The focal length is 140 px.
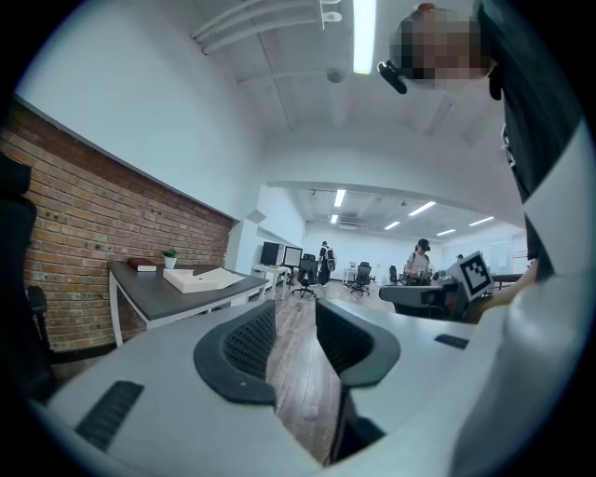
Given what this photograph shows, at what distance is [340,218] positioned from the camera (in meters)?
5.81

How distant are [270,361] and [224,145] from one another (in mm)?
2377

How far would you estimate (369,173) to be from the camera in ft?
5.88

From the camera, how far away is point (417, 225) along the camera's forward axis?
480.5 cm

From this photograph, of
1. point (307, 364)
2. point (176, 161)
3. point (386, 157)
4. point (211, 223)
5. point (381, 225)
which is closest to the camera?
point (176, 161)

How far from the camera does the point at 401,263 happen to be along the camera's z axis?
533.2 cm

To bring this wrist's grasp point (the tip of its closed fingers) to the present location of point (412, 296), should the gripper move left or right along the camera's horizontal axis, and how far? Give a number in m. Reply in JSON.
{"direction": "right", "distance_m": 0.168}

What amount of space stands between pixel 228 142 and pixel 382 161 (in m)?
2.13

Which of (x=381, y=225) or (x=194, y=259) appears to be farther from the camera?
(x=381, y=225)

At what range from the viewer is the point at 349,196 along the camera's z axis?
413.7cm

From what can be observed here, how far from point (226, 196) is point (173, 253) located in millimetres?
911

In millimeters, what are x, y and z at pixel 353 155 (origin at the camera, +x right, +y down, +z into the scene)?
(860, -1214, 1876)

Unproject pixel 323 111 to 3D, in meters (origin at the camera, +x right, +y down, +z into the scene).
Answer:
(0.432, -1.998, 1.805)

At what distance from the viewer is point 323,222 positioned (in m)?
6.12

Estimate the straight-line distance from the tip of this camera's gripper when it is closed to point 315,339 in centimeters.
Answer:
202.2

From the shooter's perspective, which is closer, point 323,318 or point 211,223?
point 323,318

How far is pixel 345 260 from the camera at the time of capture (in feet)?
18.89

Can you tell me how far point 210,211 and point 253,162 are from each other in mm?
1068

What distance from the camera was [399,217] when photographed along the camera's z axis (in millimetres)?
4698

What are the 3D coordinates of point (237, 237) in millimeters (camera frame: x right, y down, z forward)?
(-848, 33, 1926)

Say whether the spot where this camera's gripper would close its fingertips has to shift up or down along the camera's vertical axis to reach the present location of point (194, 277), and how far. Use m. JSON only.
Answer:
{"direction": "down", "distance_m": 0.276}

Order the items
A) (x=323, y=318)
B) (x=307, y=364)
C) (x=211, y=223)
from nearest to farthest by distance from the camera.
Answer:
1. (x=323, y=318)
2. (x=307, y=364)
3. (x=211, y=223)

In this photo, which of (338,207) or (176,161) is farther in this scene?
(338,207)

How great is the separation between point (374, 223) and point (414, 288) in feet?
21.10

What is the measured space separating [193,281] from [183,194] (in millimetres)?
864

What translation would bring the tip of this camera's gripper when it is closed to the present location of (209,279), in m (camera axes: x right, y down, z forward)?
(-0.681, 0.290, 0.848)

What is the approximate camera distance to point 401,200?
357.6 cm
